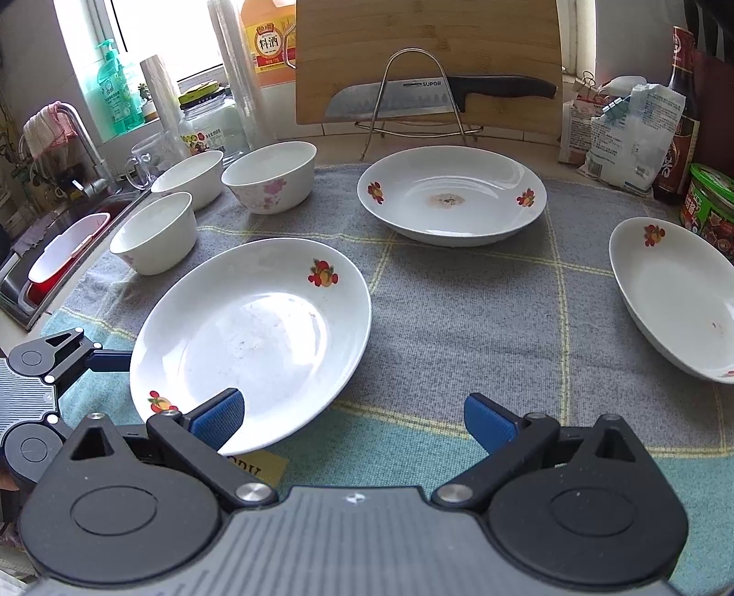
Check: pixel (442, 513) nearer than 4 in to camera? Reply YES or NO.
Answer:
YES
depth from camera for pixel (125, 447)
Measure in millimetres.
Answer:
About 63 mm
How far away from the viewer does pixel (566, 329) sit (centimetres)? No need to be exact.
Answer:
About 21 cm
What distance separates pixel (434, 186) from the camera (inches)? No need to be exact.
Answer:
About 13 in
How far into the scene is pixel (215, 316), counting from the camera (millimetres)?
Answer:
About 263 mm
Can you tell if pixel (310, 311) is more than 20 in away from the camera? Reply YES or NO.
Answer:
NO
